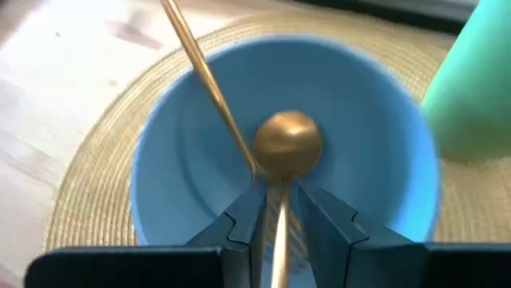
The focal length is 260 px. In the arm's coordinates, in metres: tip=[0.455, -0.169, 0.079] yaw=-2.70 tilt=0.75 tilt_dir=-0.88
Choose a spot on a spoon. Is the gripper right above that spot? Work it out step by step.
Spoon: at (287, 144)
Where the gripper would land: (300, 209)
Offset right in the picture ≈ -0.004 m
Offset up in the picture ≈ 0.038 m
Picture right, in the arm's axes = (cos(yaw), sin(yaw)) = (cos(-2.70), sin(-2.70)) = (-0.904, -0.427)
Picture up, in the arm's axes = (-sin(yaw), cos(yaw)) = (0.427, -0.904)
Move = offset right * picture right + offset up * picture up = -0.004 * (-0.904, -0.427) + 0.038 * (0.427, -0.904) = (0.020, -0.033) m
Goal = tip + move = (0.455, -0.169) + (0.020, -0.033) = (0.475, -0.202) m
Distance to move = sqrt(0.020^2 + (-0.033)^2) = 0.039 m
Lined up (within 0.02 m)? 0.039 >= 0.02, so no
